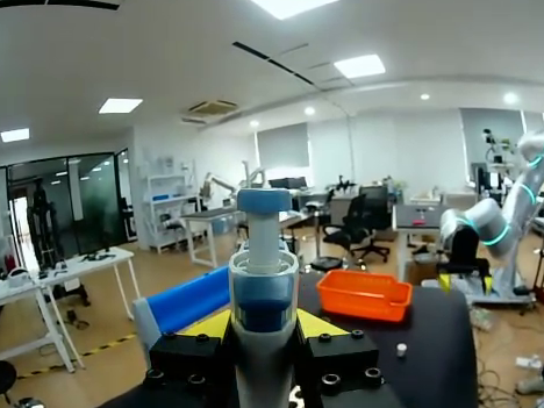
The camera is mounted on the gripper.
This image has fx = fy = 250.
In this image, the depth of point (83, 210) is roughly 14.3 feet.
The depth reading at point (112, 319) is 6.2 feet.
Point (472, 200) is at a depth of 12.4 feet.
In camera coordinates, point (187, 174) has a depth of 17.1 feet.
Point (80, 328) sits 5.4 feet from the camera.
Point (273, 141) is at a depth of 20.6 feet.
